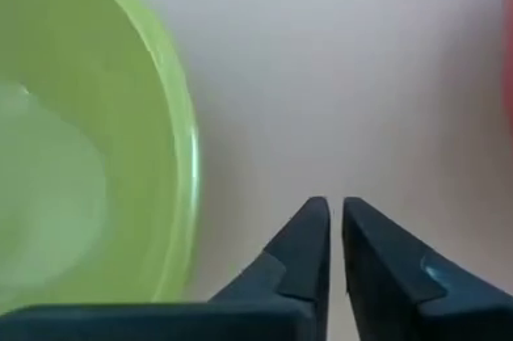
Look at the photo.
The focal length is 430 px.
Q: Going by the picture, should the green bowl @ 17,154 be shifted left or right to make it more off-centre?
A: left
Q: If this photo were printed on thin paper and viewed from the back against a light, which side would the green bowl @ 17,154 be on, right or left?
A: right
